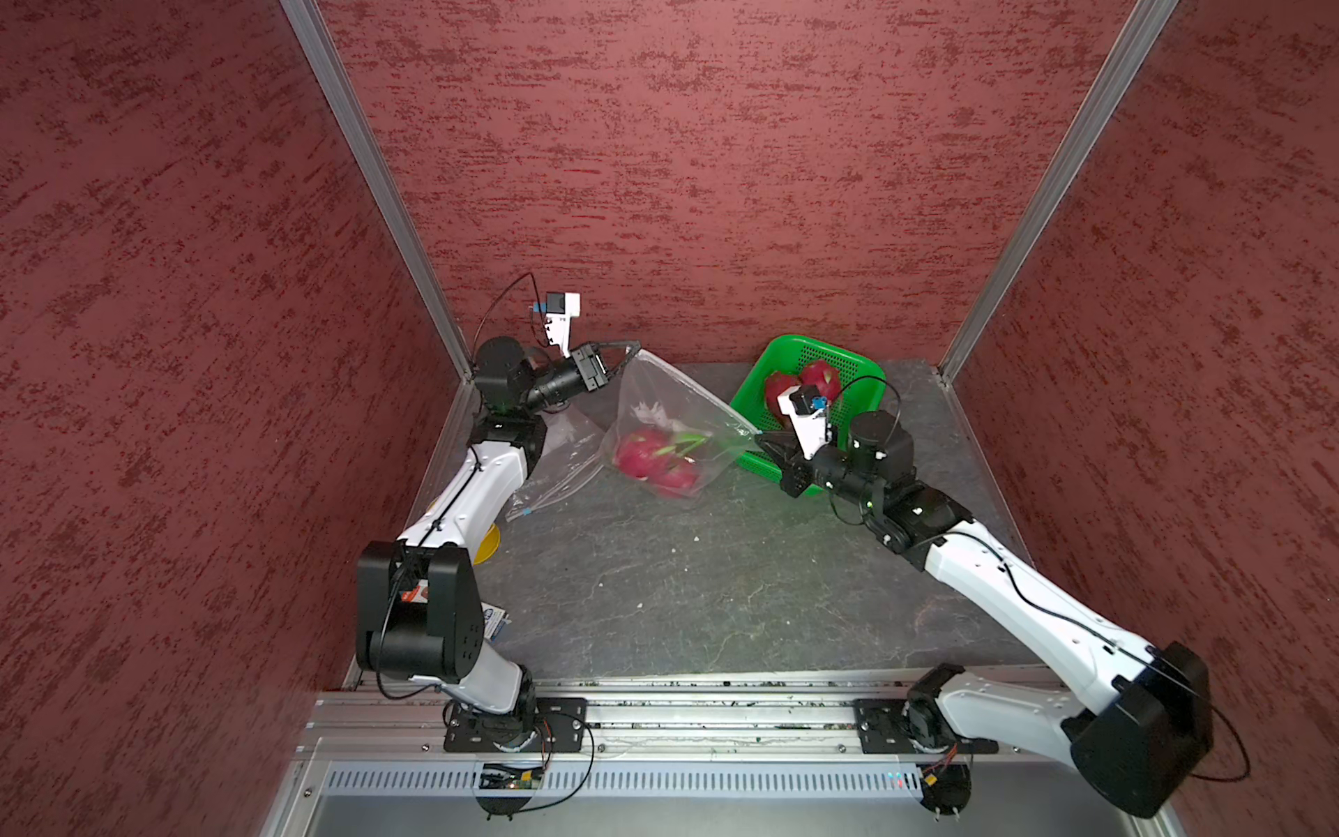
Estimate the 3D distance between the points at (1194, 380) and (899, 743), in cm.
64.2
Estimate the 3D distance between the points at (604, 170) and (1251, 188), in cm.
88.4
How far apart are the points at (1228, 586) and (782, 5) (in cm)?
96.0
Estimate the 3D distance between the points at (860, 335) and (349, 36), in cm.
108.0
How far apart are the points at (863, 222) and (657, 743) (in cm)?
96.1
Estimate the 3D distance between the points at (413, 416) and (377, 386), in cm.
14.3
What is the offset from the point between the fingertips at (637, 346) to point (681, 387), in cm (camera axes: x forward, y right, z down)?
1.2, 6.3, 6.0
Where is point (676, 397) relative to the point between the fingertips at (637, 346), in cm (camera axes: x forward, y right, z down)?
1.5, 5.6, 7.5
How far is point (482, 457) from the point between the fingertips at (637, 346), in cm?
27.1
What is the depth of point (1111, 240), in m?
0.801
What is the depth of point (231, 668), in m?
0.625
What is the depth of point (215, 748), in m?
0.607
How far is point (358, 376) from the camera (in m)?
0.864
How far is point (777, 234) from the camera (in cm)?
98.0
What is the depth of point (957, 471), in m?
1.059
